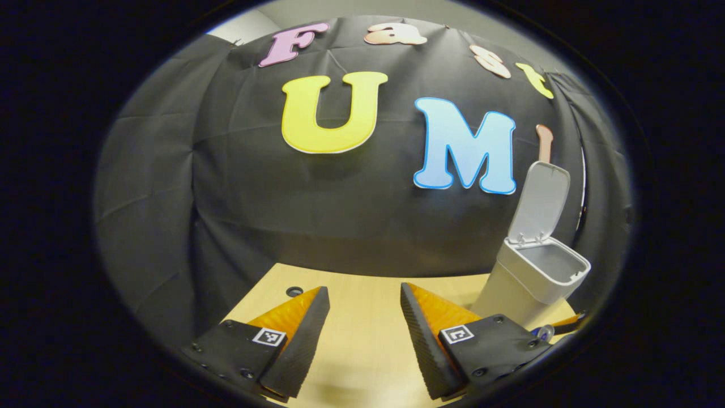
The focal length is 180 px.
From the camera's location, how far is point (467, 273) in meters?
0.597

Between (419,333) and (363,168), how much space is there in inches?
19.01

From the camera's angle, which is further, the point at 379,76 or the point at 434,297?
the point at 379,76

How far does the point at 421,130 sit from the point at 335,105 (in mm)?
270

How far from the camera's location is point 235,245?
0.599 metres

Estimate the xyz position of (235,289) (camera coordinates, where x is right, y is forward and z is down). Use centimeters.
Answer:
(-64.4, 66.5, 47.3)

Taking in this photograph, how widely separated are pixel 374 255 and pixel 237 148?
2.118 feet

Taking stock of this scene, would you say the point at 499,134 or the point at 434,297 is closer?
the point at 434,297

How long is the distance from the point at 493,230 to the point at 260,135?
90.1 cm

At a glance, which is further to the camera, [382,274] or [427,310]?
[382,274]

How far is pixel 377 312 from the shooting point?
480 millimetres

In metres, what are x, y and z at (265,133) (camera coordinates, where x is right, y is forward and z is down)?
(-0.315, 0.489, -0.277)

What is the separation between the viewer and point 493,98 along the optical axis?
41.1cm

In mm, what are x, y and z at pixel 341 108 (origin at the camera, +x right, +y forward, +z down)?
(-62, 464, -337)

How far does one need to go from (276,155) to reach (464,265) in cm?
80.2

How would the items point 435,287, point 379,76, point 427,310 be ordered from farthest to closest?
point 435,287, point 379,76, point 427,310

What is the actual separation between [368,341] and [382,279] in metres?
0.292

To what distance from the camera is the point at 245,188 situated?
53.9 centimetres

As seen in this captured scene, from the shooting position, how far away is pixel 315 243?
1.924ft

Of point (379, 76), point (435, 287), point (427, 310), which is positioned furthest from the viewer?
point (435, 287)

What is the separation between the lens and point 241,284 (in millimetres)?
652

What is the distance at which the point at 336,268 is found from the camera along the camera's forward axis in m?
0.617

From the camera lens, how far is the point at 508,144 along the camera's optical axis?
443mm
